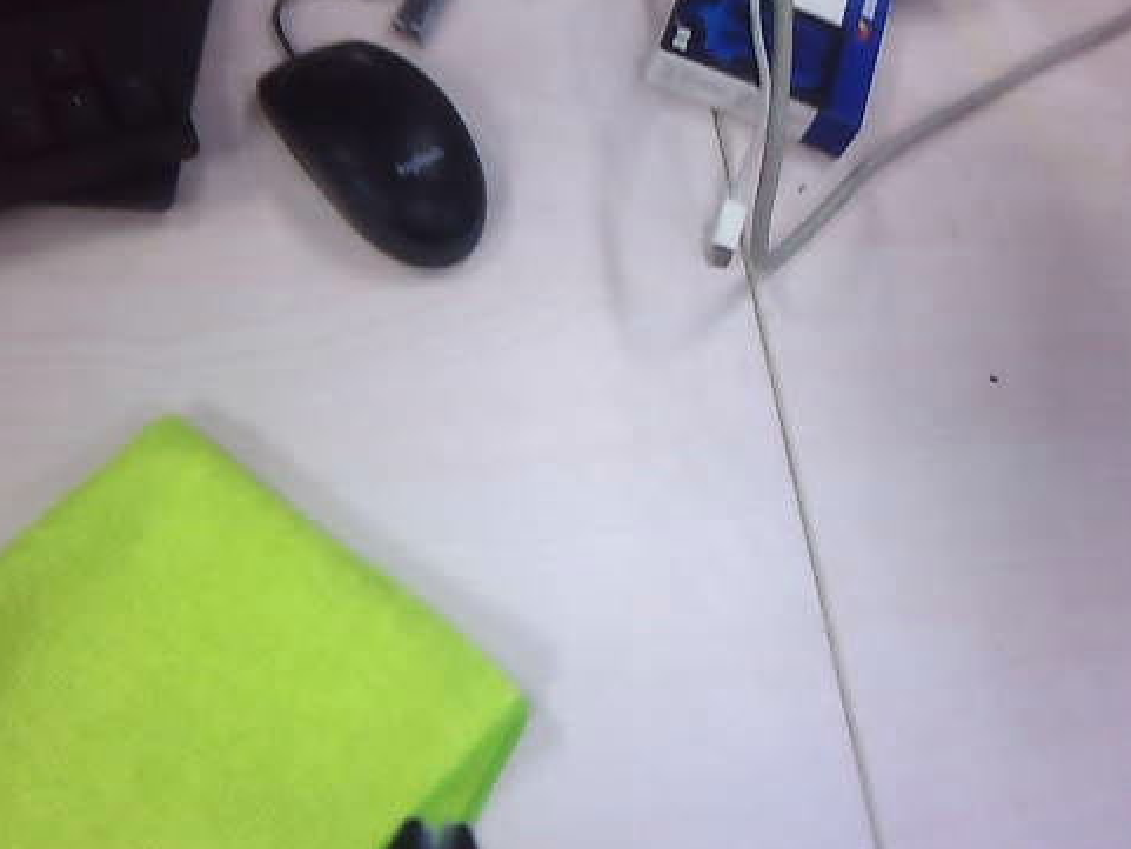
Operator: In the real world, how wide is the black mouse at (375, 151)?
Robot: 0.061 m
Operator: Is it the rag at (156, 725) or the blue box at (850, 74) that's closer to the camera?
Robot: the rag
Operator: What's the physical length of the black mouse at (375, 151)?
Robot: 0.103 m
